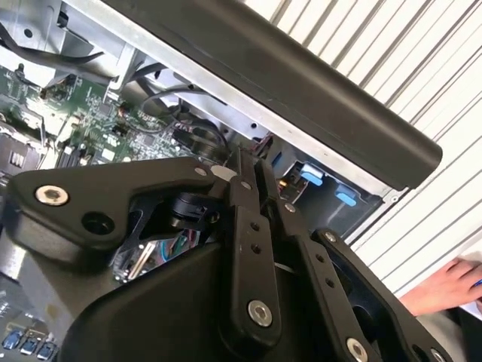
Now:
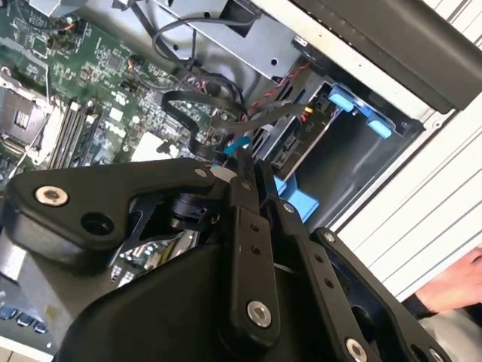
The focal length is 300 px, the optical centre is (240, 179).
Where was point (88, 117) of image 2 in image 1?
[81, 160]
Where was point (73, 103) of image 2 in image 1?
[66, 148]
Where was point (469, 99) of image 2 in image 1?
[420, 180]
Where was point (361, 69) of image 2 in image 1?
[327, 157]
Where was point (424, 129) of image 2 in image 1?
[383, 202]
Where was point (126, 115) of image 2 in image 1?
[118, 155]
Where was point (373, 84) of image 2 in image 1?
[338, 169]
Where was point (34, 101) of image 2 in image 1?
[28, 144]
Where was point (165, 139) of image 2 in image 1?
hidden
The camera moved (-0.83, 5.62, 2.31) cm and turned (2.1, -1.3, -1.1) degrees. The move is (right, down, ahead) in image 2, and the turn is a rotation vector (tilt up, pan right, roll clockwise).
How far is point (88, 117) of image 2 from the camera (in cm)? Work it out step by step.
In image 1: (81, 160)
Lens distortion: small
With the camera's turn undone = (81, 160) rotated by (-2.1, 1.3, 1.1) degrees = (90, 168)
Parallax in y = 168 - 117 = 51 px
Pixels from centre = 168 - 179 = -11 px
Depth = (focal length · move down - pixels from centre · move ahead) / parallax = (300 · 5.62 - (-11) · 2.31) / 51 = (1686 - (-25.41)) / 51 = 1711.41 / 51 = 33.6 cm
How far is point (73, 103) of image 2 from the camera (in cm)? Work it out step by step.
In image 1: (66, 148)
Lens distortion: small
With the camera's turn undone = (66, 148) rotated by (-2.1, 1.3, 1.1) degrees = (76, 156)
Parallax in y = 156 - 103 = 53 px
Pixels from centre = 156 - 179 = -23 px
Depth = (focal length · move down - pixels from centre · move ahead) / parallax = (300 · 5.62 - (-23) · 2.31) / 53 = (1686 - (-53.13)) / 53 = 1739.13 / 53 = 32.8 cm
